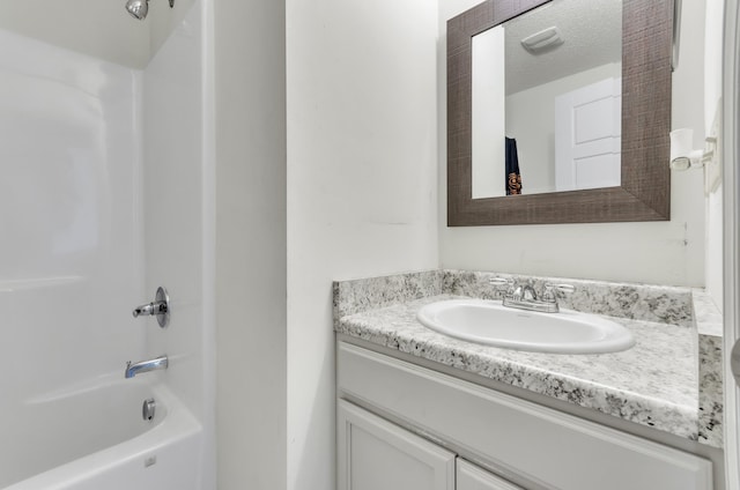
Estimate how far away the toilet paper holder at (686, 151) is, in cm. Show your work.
Edges: (670, 149), (715, 149)
True size: about 9.1 cm
Apparent size = 715 - 670 = 45 px
Focal length: about 340 px
Distance from the camera = focal length * true size / apparent size = 340 * 9.1 / 45 = 68.8 cm
